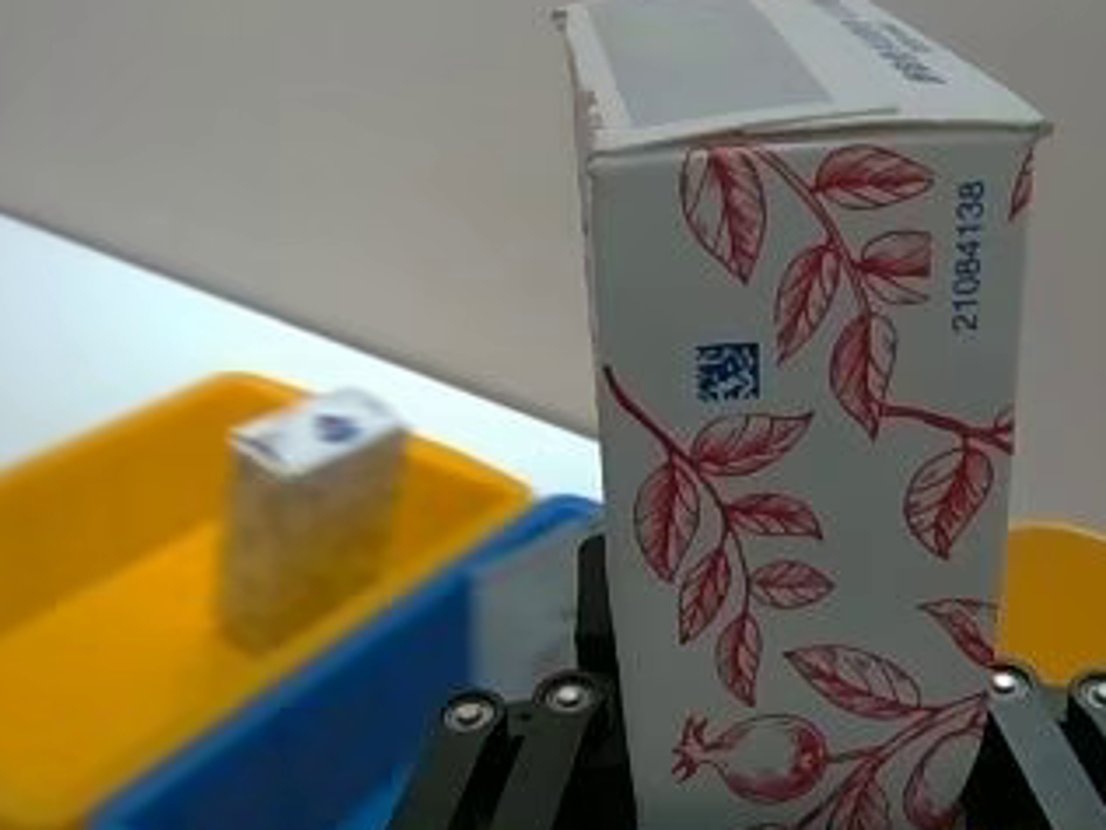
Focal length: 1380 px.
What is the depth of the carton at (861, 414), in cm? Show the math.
Physical span ≈ 3.6 cm
Opposite edges: (600, 439), (1018, 400)
Span in pixels = √((1018 − 600)² + (439 − 400)²) = 420 px
Distance from the camera = focal length × physical span ÷ span in pixels = 1380 × 3.6 ÷ 420 = 11.8 cm
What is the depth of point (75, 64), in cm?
86.1
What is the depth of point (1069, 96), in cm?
57.0
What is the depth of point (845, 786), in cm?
13.7
